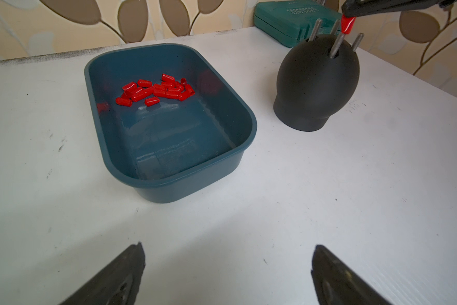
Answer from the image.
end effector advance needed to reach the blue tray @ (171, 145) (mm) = 170
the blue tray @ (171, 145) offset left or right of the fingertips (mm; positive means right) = -82
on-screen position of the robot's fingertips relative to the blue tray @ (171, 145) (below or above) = below
